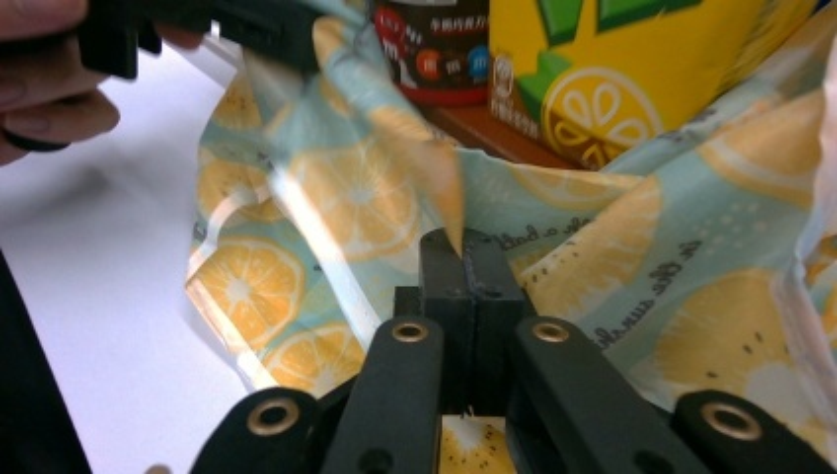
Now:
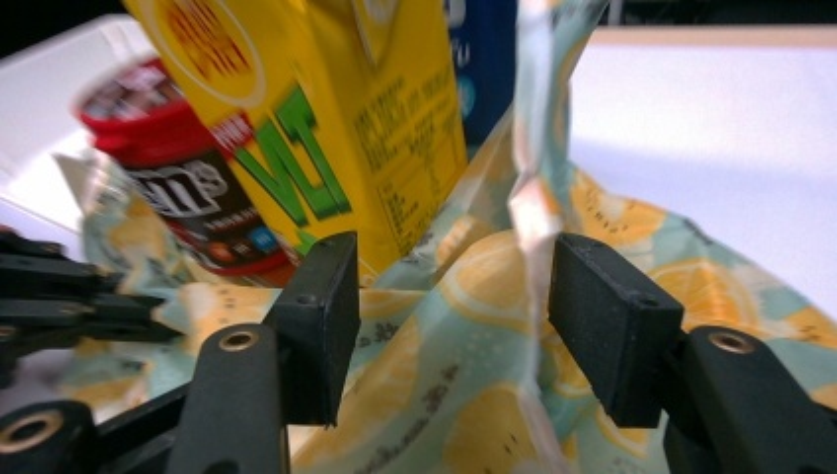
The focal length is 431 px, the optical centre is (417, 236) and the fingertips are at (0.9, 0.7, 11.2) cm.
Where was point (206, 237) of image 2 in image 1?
[421, 40]
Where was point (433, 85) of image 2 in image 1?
out of view
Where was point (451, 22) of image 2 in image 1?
out of view
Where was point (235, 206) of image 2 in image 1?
[473, 4]
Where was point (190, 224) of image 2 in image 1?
[414, 16]
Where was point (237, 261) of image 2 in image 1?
[439, 82]
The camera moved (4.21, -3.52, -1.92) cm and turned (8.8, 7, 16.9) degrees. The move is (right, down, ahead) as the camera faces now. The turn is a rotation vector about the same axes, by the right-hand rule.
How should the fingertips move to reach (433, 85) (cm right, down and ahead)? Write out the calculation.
In image 1: out of view, so can't triangulate
Depth by eye ~ 11.8 cm
Right of the camera = (x - centre x) * depth / focal length = (433 - 417) * 11.8 / 431 = 0.4 cm
Down from the camera = (y - centre y) * depth / focal length = (85 - 236) * 11.8 / 431 = -4.1 cm
From the fingertips = (right, down, depth) - fingertips = (0.4, -4.1, 11.8) - (0.9, 0.7, 11.2) = (-0.5, -4.8, 0.6) cm
Would closing now pinch that exact spot? no
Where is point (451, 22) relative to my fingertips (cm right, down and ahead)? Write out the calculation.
In image 1: out of view, so can't triangulate
Depth by eye ~ 13.7 cm
Right of the camera = (x - centre x) * depth / focal length = (451 - 417) * 13.7 / 431 = 1.1 cm
Down from the camera = (y - centre y) * depth / focal length = (22 - 236) * 13.7 / 431 = -6.8 cm
From the fingertips = (right, down, depth) - fingertips = (1.1, -6.8, 13.7) - (0.9, 0.7, 11.2) = (0.2, -7.5, 2.5) cm
Would closing now pinch that exact spot? no
